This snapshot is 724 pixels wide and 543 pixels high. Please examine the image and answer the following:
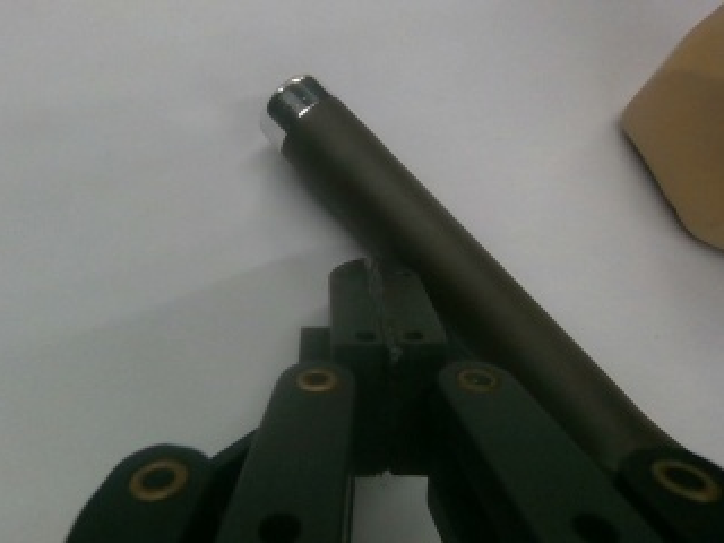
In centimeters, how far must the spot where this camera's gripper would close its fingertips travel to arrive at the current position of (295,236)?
2.4

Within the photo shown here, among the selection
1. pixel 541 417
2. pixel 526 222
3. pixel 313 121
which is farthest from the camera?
pixel 526 222

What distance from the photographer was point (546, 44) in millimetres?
169

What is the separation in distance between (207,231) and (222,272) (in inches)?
0.45

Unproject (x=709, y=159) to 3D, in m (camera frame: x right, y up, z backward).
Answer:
(0.088, 0.028, -0.131)

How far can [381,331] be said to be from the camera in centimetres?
7.7

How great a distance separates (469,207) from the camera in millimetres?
135

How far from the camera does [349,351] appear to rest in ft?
0.241

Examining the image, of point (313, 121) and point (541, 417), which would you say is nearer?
point (541, 417)

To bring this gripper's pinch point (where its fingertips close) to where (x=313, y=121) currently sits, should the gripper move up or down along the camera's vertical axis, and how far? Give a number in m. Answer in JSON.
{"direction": "up", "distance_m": 0.041}

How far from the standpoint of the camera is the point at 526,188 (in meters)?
0.142

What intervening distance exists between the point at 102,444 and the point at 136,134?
0.076 metres

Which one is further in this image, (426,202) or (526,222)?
(526,222)

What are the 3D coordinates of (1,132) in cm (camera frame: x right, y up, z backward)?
(-8.9, 3.4, -11.3)

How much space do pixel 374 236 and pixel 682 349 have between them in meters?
0.089

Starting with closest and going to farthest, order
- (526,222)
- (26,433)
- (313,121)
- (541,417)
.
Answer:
(541,417)
(26,433)
(313,121)
(526,222)

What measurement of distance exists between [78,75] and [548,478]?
0.461 feet

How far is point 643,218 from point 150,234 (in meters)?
0.135

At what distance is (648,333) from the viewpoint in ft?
0.429

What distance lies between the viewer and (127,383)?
9.8cm

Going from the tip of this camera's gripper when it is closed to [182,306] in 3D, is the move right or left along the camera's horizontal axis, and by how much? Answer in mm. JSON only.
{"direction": "left", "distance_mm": 40}

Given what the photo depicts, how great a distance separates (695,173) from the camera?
13.6cm

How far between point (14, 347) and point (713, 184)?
0.170 m

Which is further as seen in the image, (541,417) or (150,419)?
(150,419)

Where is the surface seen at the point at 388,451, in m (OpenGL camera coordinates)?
(0.004, -0.028, -0.077)

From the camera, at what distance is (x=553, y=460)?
56 mm

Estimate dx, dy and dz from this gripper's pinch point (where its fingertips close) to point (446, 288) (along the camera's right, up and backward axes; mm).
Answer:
(15, 4, 23)
